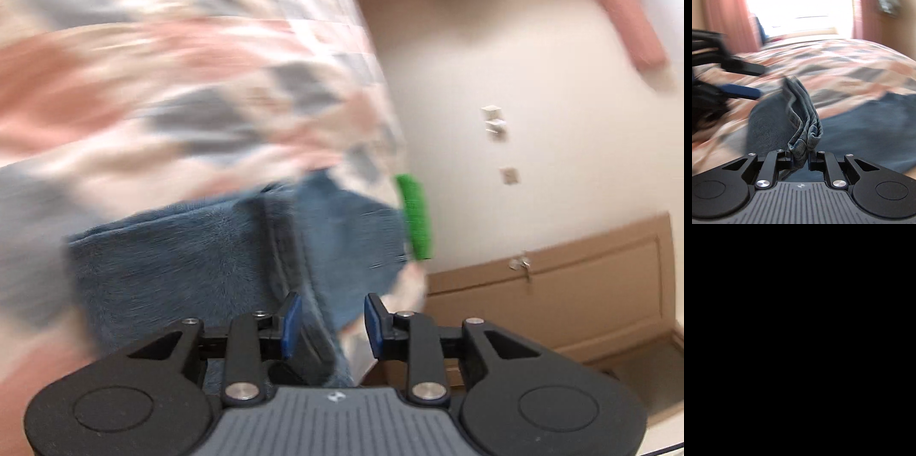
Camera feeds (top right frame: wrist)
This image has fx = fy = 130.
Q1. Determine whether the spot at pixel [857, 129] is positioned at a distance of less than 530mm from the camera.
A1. Yes.

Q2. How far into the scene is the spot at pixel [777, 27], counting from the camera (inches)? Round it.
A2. 86

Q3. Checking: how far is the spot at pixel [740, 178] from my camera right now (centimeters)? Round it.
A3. 6

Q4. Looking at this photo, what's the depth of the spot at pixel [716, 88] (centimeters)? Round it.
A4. 18

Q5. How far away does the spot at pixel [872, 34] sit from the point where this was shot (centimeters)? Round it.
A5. 159

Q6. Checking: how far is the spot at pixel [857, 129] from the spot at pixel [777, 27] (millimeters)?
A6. 2655

